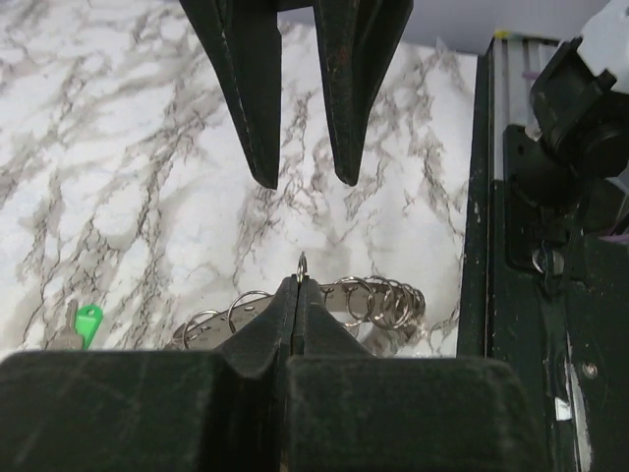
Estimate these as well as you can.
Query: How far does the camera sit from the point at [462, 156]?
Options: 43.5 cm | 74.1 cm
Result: 43.5 cm
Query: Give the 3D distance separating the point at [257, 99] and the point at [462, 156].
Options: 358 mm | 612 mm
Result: 358 mm
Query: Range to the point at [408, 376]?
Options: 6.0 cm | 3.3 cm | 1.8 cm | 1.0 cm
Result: 3.3 cm
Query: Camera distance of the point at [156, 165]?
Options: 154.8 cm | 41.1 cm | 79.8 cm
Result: 41.1 cm
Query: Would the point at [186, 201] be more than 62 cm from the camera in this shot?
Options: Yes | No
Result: No
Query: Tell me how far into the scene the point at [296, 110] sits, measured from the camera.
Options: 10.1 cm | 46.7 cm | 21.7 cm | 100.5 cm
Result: 46.7 cm
